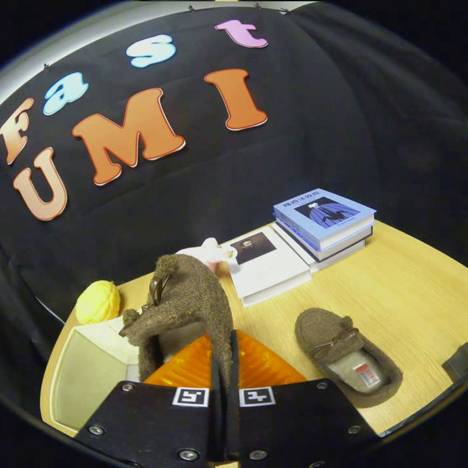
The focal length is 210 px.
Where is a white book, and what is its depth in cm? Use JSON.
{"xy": [268, 270], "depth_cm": 46.3}
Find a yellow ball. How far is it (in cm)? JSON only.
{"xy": [98, 303], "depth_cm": 51.8}
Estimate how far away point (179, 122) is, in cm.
60.5
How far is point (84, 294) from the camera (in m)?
0.552
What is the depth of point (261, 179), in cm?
75.3
